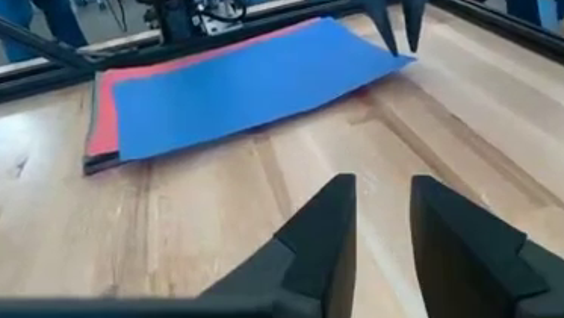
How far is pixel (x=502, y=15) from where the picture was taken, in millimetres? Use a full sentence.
Pixel (x=502, y=15) lies at roughly 573 mm from the camera.
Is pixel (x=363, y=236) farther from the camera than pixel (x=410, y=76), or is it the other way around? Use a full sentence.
Comparing pixel (x=410, y=76) and pixel (x=363, y=236), the more distant object is pixel (x=410, y=76).
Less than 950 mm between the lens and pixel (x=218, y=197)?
yep
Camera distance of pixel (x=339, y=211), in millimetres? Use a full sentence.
Looking through the camera, pixel (x=339, y=211) is about 84 mm away.
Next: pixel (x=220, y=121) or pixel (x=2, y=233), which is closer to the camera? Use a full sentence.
Of pixel (x=220, y=121) and pixel (x=2, y=233), the shallower in depth is pixel (x=2, y=233).
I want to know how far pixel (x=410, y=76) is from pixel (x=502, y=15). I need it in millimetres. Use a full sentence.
The distance separating pixel (x=410, y=76) and pixel (x=502, y=15) is roughly 174 mm.
